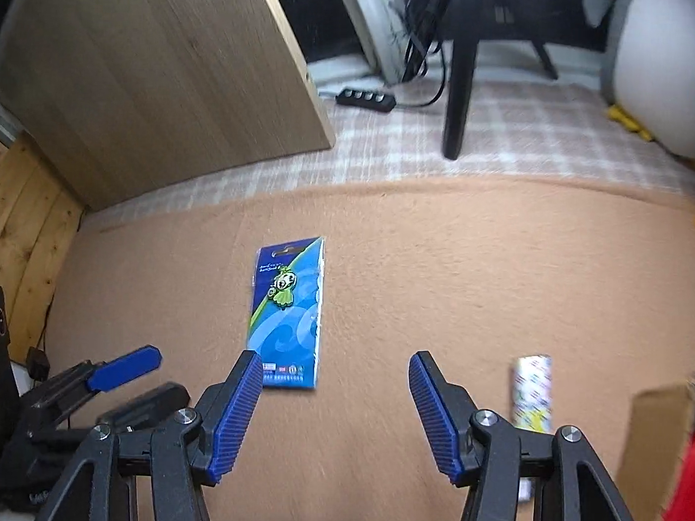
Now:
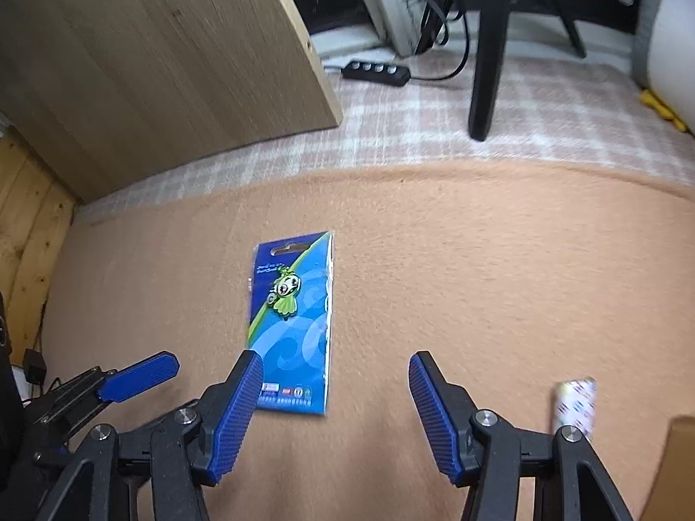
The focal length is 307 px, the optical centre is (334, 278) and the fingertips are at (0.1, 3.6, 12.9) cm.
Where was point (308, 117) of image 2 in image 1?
[306, 140]
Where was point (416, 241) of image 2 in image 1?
[393, 244]
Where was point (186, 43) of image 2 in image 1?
[201, 69]
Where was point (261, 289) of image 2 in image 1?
[263, 285]
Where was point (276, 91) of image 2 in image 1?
[278, 116]
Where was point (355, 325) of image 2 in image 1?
[342, 313]
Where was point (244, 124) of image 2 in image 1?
[249, 145]
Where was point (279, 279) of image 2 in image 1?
[278, 276]
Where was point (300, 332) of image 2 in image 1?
[295, 320]
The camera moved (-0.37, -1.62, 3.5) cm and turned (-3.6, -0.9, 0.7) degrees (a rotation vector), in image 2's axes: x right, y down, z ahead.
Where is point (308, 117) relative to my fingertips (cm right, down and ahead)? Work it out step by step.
Match in image 1: (306, 140)
Lens distortion: too large to triangulate
Estimated depth ≈ 23.3 cm
Right of the camera ≈ -2.2 cm
Down from the camera ≈ -13.5 cm
Offset = (right, down, depth) - fingertips = (-2.2, -13.5, 23.3) - (0.1, 3.6, 12.9) = (-2.3, -17.1, 10.4) cm
If I closed now, would that point be between the fingertips? no
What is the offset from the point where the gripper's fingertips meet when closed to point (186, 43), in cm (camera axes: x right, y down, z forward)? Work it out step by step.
Match in image 1: (201, 69)
Lens distortion: too large to triangulate
Estimated depth ≈ 17.5 cm
Right of the camera ≈ -12.2 cm
Down from the camera ≈ -19.4 cm
Offset = (right, down, depth) - fingertips = (-12.2, -19.4, 17.5) - (0.1, 3.6, 12.9) = (-12.3, -23.0, 4.6) cm
If I closed now, would that point be between the fingertips? no
